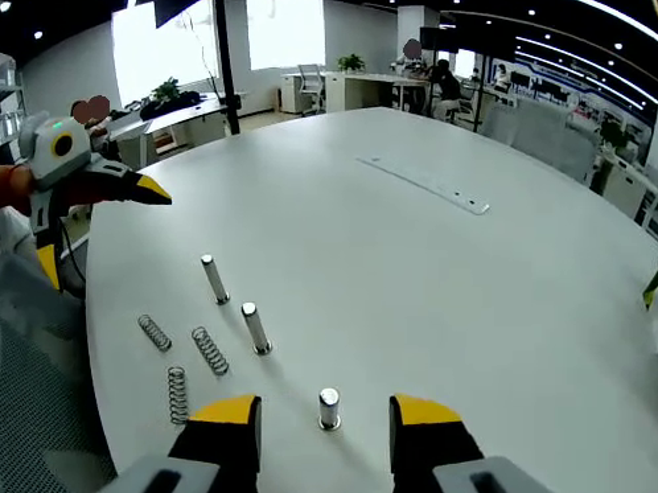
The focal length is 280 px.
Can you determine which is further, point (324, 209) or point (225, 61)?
point (225, 61)

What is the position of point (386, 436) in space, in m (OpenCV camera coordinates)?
(0.044, 0.141, 0.171)

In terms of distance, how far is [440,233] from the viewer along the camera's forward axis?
14.64 inches

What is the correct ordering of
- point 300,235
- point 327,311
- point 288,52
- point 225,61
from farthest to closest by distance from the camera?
1. point 288,52
2. point 225,61
3. point 300,235
4. point 327,311

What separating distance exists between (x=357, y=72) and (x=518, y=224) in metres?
4.487

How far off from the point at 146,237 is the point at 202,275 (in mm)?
171

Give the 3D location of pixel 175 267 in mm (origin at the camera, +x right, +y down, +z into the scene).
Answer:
(-201, 25, 326)

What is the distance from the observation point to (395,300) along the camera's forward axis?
27.9cm

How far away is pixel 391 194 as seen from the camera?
45.9 centimetres

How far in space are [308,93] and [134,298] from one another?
462.2 centimetres

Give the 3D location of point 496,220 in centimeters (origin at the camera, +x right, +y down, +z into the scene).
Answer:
(27.7, -4.9, 40.5)

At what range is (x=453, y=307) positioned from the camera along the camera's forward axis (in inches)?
10.56

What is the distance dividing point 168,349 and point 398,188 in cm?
43.0

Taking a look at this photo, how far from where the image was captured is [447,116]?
138.56 inches

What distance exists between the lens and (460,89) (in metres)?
3.374

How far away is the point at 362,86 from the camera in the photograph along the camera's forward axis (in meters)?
3.534

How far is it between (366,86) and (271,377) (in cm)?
419.1

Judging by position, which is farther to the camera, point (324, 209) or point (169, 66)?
point (169, 66)

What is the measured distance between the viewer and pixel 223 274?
12.37 inches

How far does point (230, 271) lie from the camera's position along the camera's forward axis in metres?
0.317

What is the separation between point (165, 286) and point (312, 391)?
0.727 ft

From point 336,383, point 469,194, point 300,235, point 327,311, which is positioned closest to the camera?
point 336,383

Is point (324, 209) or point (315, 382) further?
point (324, 209)
